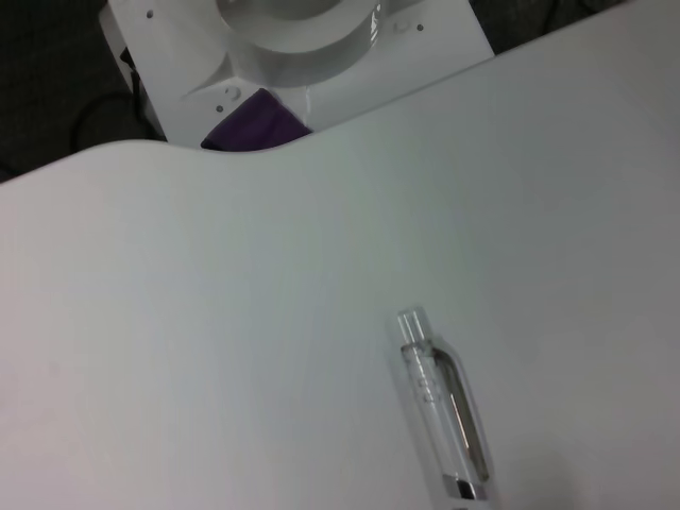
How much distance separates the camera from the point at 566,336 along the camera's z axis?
8.73 inches

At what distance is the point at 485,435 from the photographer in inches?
8.50

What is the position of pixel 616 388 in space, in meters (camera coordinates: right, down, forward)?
(0.091, 0.045, 0.220)

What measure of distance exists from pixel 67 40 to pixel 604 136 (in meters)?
0.993

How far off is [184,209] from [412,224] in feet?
0.261

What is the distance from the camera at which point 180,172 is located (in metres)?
0.225

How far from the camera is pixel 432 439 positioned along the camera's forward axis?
212 millimetres

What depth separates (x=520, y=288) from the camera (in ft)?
0.733

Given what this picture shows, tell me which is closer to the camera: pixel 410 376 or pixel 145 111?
pixel 410 376

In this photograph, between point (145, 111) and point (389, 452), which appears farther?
point (145, 111)

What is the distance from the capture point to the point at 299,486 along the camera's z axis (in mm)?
211

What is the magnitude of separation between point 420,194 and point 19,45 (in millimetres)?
1003

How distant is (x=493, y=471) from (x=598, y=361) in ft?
0.170

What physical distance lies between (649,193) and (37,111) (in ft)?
3.248

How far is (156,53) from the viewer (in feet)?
2.463

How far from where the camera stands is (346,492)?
21.2cm

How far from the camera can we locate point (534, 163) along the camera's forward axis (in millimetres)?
230

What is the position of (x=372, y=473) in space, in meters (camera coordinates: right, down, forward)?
(0.008, 0.071, 0.213)

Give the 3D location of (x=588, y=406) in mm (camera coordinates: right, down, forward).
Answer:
(81, 51, 219)

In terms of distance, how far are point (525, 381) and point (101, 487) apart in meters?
0.143
